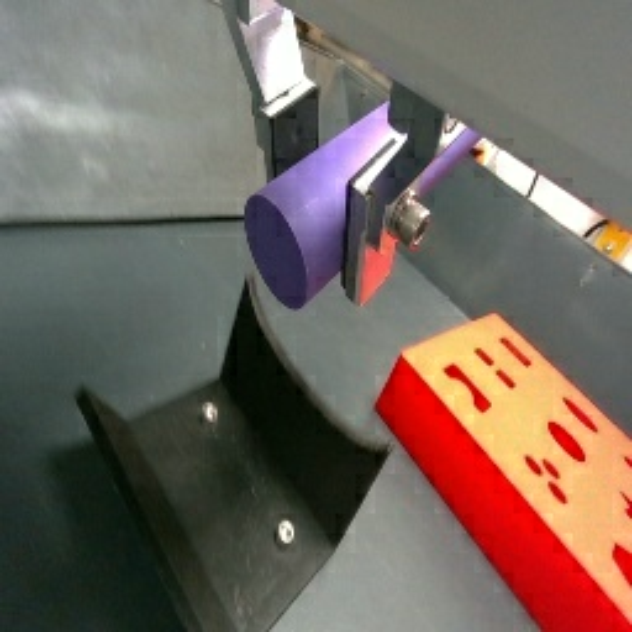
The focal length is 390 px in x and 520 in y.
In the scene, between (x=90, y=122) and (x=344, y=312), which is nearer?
(x=90, y=122)

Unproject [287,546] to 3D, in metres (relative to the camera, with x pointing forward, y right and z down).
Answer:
(0.217, -0.012, 0.098)

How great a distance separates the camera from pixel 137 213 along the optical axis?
367mm

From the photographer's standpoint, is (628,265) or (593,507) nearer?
(593,507)

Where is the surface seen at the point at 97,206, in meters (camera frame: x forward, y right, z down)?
(0.340, -0.188, -0.073)

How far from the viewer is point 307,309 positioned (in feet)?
1.32

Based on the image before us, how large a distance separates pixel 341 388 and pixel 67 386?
208 millimetres

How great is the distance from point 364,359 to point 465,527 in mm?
145

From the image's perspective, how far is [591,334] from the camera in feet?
1.61

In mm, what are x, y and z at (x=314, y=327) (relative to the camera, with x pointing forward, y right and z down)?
(387, 6, 8)

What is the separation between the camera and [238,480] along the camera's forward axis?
23.2cm

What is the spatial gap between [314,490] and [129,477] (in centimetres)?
10.5

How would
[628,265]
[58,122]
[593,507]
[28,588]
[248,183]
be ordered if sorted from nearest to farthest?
[28,588] → [593,507] → [58,122] → [248,183] → [628,265]

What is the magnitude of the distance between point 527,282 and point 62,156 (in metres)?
0.56

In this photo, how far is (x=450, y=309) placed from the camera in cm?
56.3

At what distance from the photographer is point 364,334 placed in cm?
41.7

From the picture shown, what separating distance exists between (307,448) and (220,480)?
0.173ft

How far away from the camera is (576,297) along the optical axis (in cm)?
50.2

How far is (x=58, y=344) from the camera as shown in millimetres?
248

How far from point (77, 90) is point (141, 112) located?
0.191 feet

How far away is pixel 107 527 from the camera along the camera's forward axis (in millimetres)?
192

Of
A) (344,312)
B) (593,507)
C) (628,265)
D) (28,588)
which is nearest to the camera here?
(28,588)
